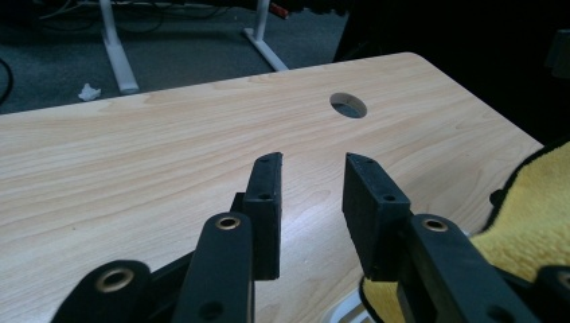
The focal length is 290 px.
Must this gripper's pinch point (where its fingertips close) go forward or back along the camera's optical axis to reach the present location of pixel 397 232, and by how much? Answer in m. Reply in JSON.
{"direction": "back", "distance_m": 0.037}

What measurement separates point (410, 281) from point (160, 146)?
0.777ft

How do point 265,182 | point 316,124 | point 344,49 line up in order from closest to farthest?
point 265,182
point 316,124
point 344,49

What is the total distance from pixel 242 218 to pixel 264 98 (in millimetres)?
279

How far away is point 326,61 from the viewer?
176.8 cm

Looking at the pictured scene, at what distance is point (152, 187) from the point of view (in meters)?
0.23

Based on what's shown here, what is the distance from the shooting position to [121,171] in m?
0.23

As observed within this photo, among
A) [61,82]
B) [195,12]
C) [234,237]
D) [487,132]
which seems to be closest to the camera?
[234,237]

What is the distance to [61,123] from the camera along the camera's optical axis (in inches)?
9.69

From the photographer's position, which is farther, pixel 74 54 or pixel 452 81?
pixel 74 54

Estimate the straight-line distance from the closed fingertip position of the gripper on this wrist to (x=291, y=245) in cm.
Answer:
12.9

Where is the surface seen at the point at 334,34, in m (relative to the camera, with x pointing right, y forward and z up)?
(0.344, 2.059, 0.903)

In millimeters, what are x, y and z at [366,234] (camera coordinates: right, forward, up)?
(23, 81, -20)

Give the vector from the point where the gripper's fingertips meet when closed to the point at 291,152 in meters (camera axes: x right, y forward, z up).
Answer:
(-0.004, 0.178, 0.011)

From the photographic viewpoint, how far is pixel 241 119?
0.995ft

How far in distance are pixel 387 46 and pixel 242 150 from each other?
1.25 metres

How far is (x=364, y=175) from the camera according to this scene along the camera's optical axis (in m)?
0.09

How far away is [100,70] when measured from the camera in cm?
121.9

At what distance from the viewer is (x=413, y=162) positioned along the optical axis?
1.065ft

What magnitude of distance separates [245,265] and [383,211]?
38mm

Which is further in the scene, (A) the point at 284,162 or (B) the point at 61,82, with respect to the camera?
(B) the point at 61,82

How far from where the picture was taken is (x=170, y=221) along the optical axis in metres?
0.21

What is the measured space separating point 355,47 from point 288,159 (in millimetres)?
1248

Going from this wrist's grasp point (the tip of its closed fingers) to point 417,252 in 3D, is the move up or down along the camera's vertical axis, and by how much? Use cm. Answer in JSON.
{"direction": "down", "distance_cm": 1.8}

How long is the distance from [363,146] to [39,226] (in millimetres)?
287

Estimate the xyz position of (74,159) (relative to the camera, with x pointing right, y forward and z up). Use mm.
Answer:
(-166, 228, 2)

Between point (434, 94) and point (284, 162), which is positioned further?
point (434, 94)
